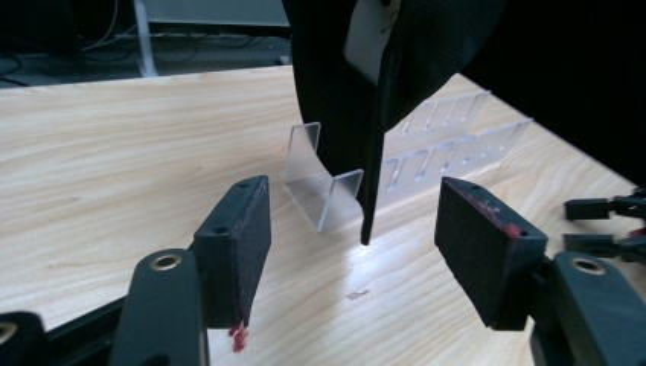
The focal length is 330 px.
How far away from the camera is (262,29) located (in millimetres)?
1958

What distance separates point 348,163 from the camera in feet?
0.903

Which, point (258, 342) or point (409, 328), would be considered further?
point (409, 328)

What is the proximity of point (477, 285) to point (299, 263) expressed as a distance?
0.195 metres

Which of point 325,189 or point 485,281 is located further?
point 325,189

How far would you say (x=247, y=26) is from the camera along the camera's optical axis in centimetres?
191.6

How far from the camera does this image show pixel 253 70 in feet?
1.550

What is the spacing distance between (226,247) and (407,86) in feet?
0.374

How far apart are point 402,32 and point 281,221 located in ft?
0.639

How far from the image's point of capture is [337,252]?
0.279 meters

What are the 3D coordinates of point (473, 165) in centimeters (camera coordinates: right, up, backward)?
(17.8, 2.1, -39.2)

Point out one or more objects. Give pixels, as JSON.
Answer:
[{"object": "clear slotted rack", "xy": [448, 145]}, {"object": "white label", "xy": [369, 37]}, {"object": "clear plastic stand", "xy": [325, 183]}]

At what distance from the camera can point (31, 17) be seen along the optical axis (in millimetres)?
1192

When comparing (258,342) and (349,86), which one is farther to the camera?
(349,86)

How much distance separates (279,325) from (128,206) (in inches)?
6.13

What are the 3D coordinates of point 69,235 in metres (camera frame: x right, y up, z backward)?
(-0.185, -0.038, -0.238)

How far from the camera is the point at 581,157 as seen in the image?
0.493 m

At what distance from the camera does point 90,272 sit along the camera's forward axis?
22.3 centimetres
